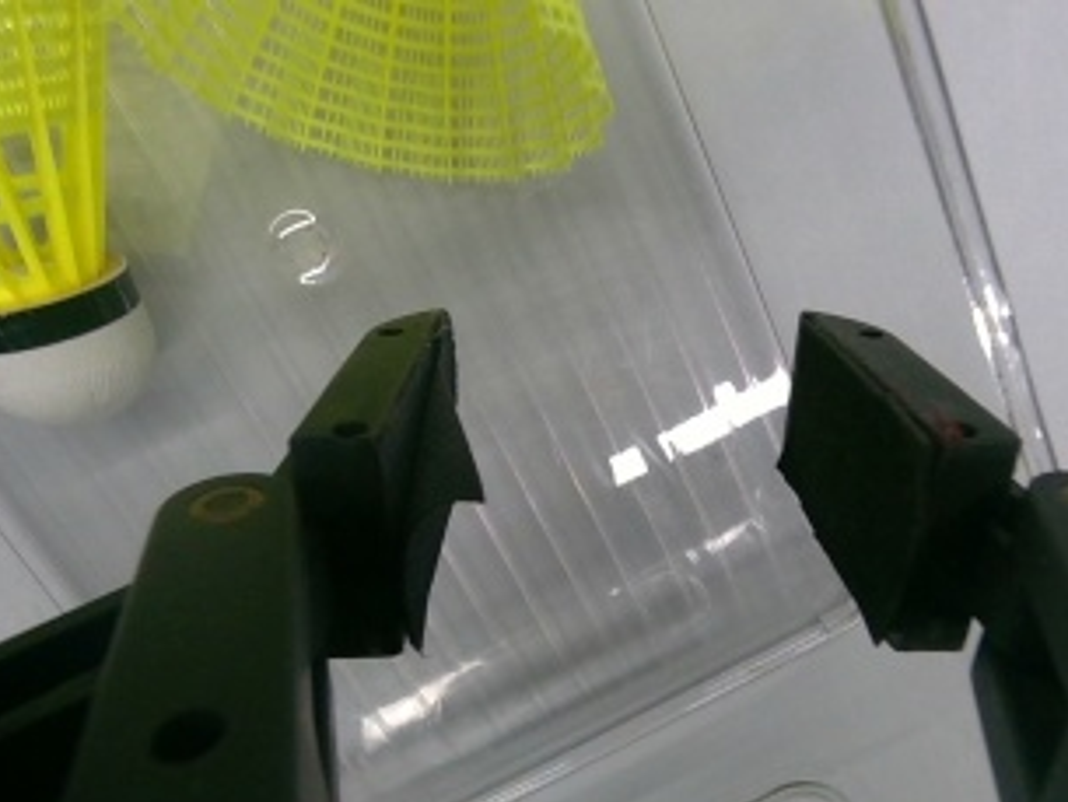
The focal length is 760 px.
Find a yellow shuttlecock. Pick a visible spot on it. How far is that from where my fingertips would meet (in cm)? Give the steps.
Where the fingertips would meet: pixel (618, 387), depth: about 10.8 cm
Yellow shuttlecock: pixel (439, 89), depth: about 13.2 cm
Ahead = object depth - fingertip depth = 13.2 - 10.8 = 2.4 cm
Right of the fingertips: about -3.0 cm
Down from the fingertips: about -5.3 cm
Total distance = sqrt(ahead^2 + right^2 + down^2) = sqrt(2.4^2 + (-3.0)^2 + (-5.3)^2) = 6.5 cm
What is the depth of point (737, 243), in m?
0.154
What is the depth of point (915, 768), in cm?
19.6
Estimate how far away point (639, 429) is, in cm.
16.1
